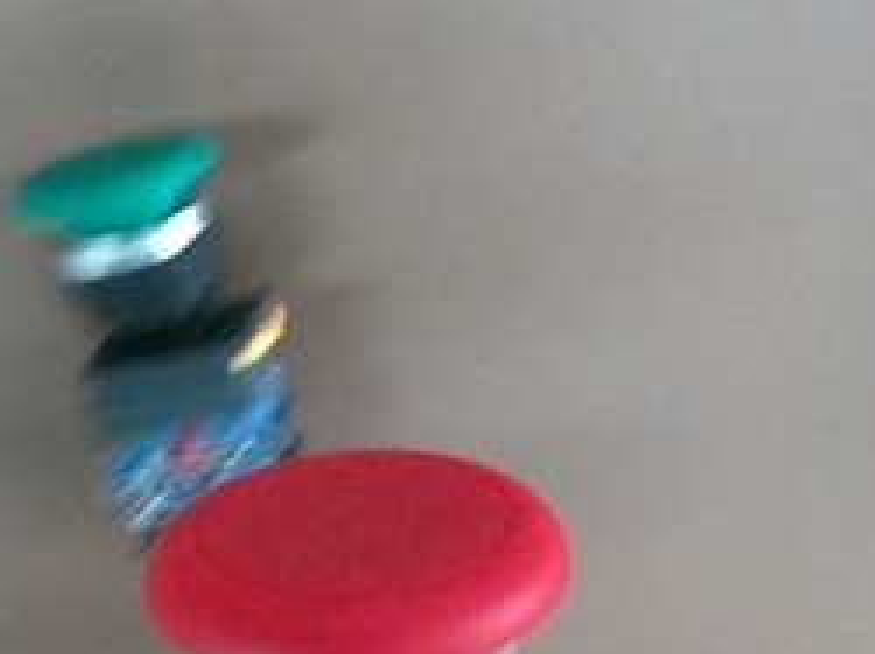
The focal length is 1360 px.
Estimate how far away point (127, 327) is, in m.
0.272
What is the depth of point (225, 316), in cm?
28.1
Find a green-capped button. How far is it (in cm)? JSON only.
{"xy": [120, 187], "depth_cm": 25.7}
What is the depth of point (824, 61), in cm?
27.9
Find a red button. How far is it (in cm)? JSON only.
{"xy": [355, 582], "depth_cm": 12.4}
